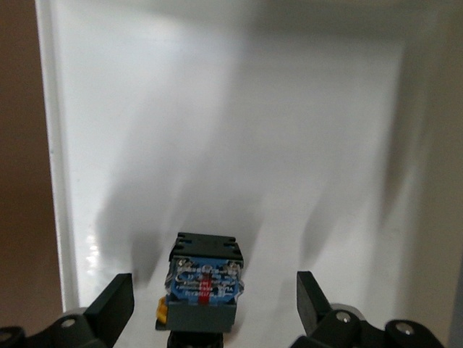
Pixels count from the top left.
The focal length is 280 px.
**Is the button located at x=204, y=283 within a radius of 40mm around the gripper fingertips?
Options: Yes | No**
Yes

